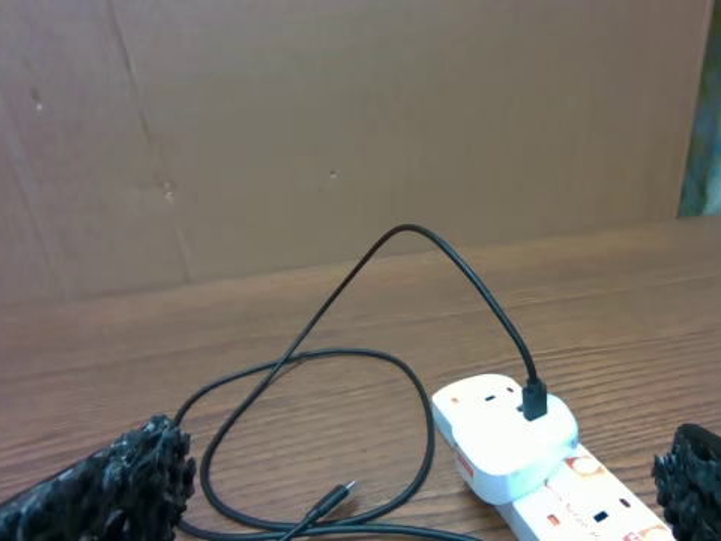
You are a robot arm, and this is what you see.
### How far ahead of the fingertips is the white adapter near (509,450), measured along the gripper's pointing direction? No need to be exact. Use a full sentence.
Ignoring sideways offset, the white adapter near (509,450) is ahead of the fingertips along the approach axis by 13 centimetres.

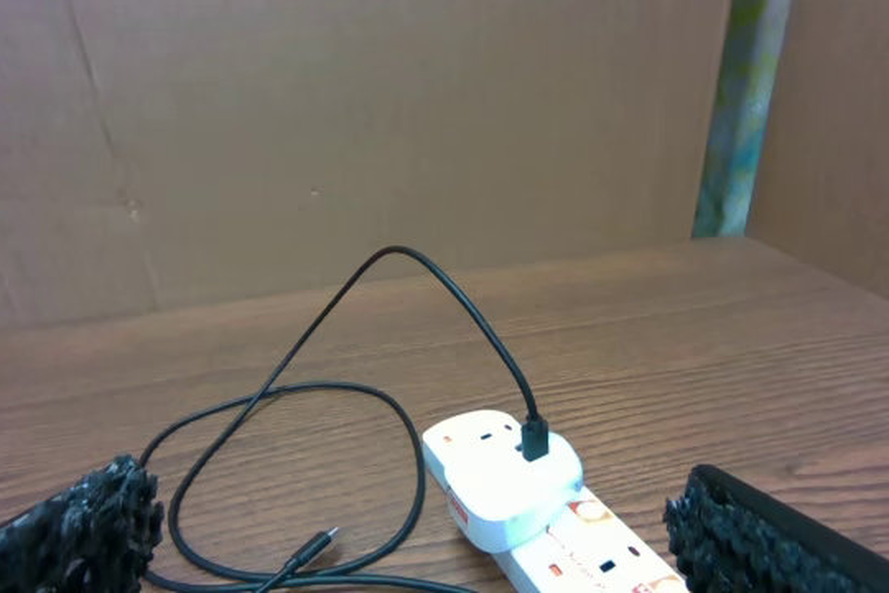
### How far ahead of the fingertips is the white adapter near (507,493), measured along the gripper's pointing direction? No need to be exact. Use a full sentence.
Ignoring sideways offset, the white adapter near (507,493) is ahead of the fingertips along the approach axis by 13 centimetres.

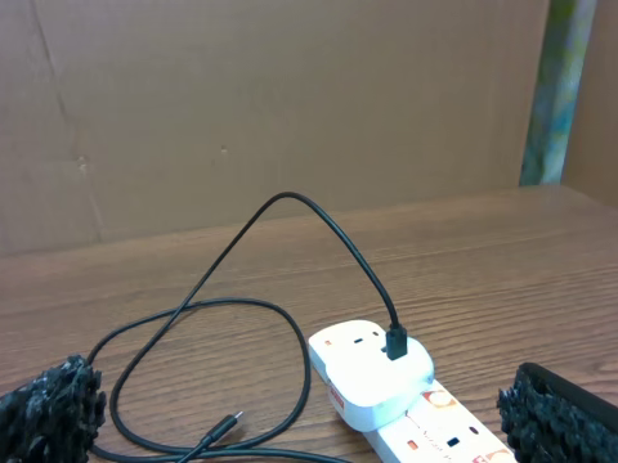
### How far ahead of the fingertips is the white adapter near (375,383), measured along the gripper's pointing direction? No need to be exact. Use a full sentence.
Ignoring sideways offset, the white adapter near (375,383) is ahead of the fingertips along the approach axis by 13 centimetres.

